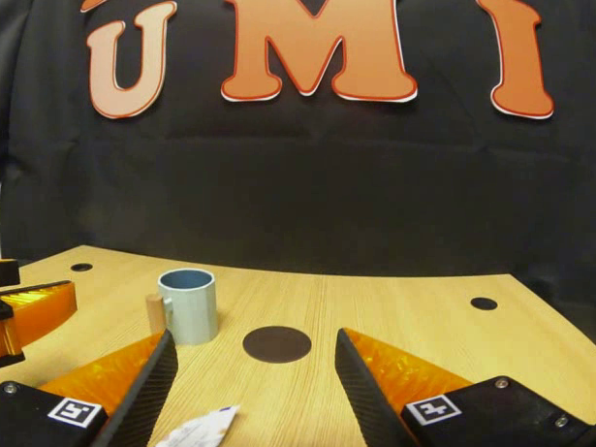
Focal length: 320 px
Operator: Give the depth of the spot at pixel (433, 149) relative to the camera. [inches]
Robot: Looks like 18.8 in.
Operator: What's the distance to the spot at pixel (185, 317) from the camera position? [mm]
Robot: Roughly 338 mm from the viewpoint.
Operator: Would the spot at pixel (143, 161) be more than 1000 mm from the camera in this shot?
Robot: no
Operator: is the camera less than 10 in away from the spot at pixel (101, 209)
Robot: no
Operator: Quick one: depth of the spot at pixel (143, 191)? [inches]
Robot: That's 24.6 in.
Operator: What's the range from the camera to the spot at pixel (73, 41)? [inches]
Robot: Its depth is about 21.1 in.
